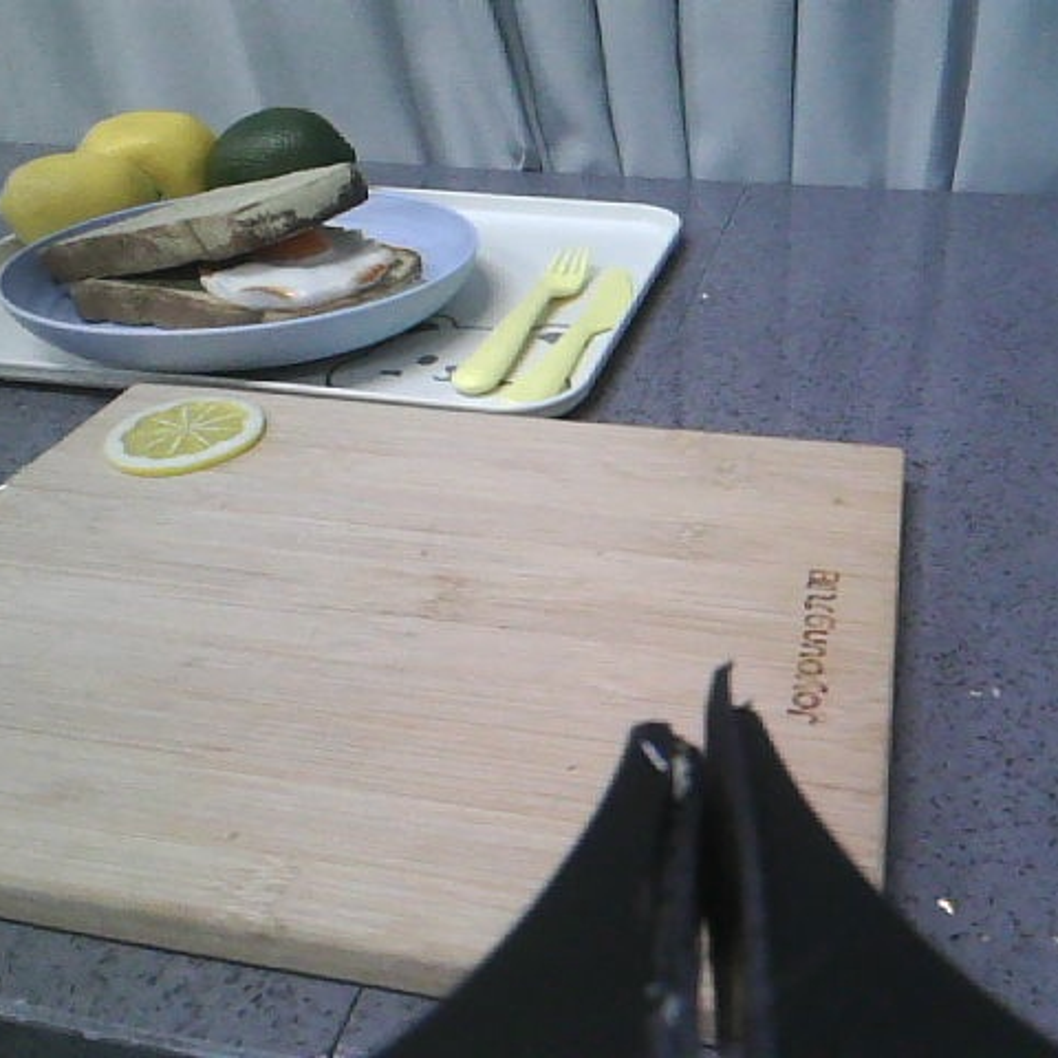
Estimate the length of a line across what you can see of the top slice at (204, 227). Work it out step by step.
Physical size ≈ 15.7 cm
Edge pixels: (50, 268), (367, 185)
Size in pixels = √((367 − 50)² + (268 − 185)²) = 328 px
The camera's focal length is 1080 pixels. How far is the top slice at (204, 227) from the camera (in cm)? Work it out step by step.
Distance from the camera = focal length × physical size / size in pixels = 1080 × 15.7 / 328 = 51.7 cm
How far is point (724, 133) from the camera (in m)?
0.743
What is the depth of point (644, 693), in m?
0.310
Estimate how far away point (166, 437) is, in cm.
42.7
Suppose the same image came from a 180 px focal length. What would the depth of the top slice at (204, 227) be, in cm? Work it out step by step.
Distance from the camera = focal length × physical size / size in pixels = 180 × 15.7 / 328 = 8.6 cm
